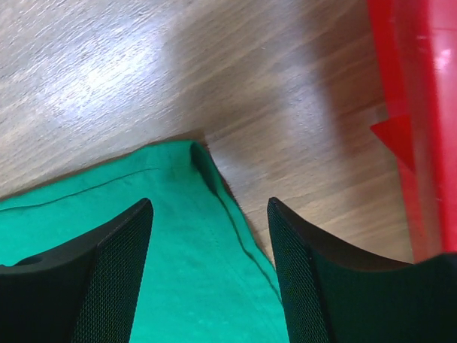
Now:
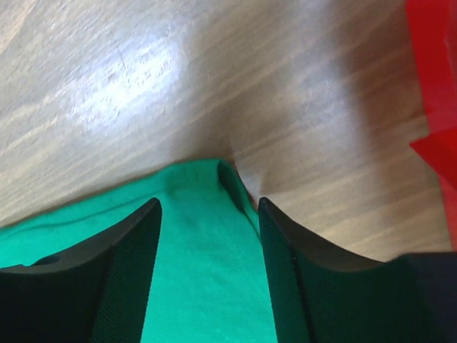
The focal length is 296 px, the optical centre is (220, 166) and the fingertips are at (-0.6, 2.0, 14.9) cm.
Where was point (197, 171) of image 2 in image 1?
[171, 153]
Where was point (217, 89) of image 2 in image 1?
[191, 71]
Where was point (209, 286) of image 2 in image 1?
[182, 269]
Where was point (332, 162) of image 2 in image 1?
[301, 145]
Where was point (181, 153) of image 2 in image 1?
[155, 135]
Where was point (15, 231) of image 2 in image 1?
out of view
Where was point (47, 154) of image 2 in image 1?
[17, 135]
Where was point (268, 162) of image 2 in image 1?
[240, 144]
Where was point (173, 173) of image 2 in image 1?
[146, 155]
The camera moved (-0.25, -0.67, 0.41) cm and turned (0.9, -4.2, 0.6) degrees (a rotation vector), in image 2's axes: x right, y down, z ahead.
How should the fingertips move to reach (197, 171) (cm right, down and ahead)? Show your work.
Match in image 1: (171, 153)
Lens distortion: small
Without the rotation = (171, 153) rotated by (-0.9, 4.2, -0.6) degrees = (193, 158)
Disparity in y = 158 - 171 = -13 px
Pixels from centre = 158 - 166 = -8 px
Depth = (focal length * move down - pixels from centre * move ahead) / disparity = (296 * (-0.67) - (-8) * 0.41) / (-13) = (-198.32 - (-3.28)) / (-13) = -195.04 / (-13) = 15.0 cm
Right of the camera = (x - centre x) * depth / focal length = (197 - 220) * 15.0 / 296 = -1.2 cm
Down from the camera = (y - centre y) * depth / focal length = (171 - 166) * 15.0 / 296 = 0.3 cm
Offset = (right, down, depth) - fingertips = (-1.2, 0.3, 15.0) - (-0.6, 2.0, 14.9) = (-0.6, -1.7, 0.1) cm
Between the fingers? maybe
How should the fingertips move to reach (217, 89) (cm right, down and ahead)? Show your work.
Match in image 1: (191, 71)
Lens distortion: small
Without the rotation = (191, 71) rotated by (-0.9, 4.2, -0.6) degrees = (212, 77)
Disparity in y = 77 - 89 = -12 px
Pixels from centre = 77 - 166 = -89 px
Depth = (focal length * move down - pixels from centre * move ahead) / disparity = (296 * (-0.67) - (-89) * 0.41) / (-12) = (-198.32 - (-36.49)) / (-12) = -161.83 / (-12) = 13.5 cm
Right of the camera = (x - centre x) * depth / focal length = (217 - 220) * 13.5 / 296 = -0.1 cm
Down from the camera = (y - centre y) * depth / focal length = (89 - 166) * 13.5 / 296 = -3.5 cm
Offset = (right, down, depth) - fingertips = (-0.1, -3.5, 13.5) - (-0.6, 2.0, 14.9) = (0.5, -5.5, -1.4) cm
Between the fingers? no
